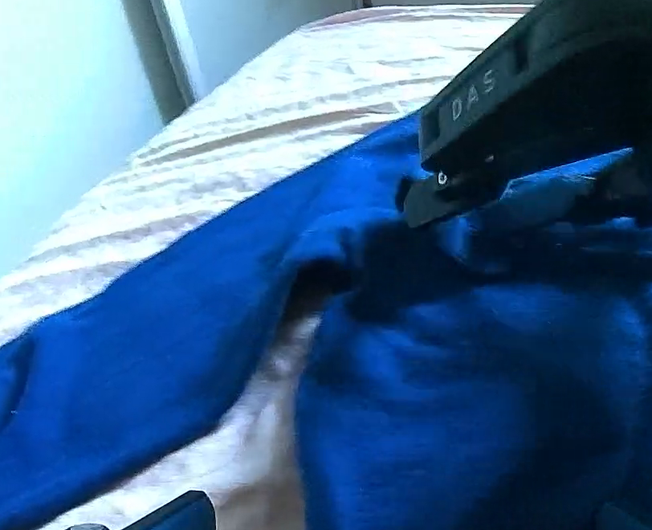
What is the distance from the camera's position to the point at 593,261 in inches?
8.41

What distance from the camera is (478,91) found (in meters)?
0.135

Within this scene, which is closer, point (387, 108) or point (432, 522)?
point (432, 522)

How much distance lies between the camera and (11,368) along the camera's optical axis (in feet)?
0.805

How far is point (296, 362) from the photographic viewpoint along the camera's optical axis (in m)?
0.212

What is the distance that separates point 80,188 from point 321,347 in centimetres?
70.2

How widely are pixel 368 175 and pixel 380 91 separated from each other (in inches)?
6.80

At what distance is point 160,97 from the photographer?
93.0 centimetres

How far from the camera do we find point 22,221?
2.321ft

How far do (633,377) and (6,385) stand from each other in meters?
0.252

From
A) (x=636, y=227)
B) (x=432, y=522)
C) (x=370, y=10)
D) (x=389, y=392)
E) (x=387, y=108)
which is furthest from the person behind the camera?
(x=370, y=10)

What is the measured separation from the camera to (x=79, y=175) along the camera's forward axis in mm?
792

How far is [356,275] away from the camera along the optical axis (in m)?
0.233

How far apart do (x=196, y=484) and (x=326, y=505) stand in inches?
2.10

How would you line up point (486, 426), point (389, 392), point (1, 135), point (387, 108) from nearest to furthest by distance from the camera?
point (486, 426) < point (389, 392) < point (387, 108) < point (1, 135)

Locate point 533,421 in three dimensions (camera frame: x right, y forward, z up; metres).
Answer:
(0.060, 0.163, -0.045)

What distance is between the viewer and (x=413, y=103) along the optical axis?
0.423 metres

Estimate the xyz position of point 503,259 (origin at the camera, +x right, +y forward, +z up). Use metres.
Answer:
(0.068, 0.226, 0.003)

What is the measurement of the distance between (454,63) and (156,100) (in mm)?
584

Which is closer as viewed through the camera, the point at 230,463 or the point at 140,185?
the point at 230,463

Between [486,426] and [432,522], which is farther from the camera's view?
[486,426]

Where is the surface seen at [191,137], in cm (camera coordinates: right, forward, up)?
(-11.1, 47.5, 10.5)

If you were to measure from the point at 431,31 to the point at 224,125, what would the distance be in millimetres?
258
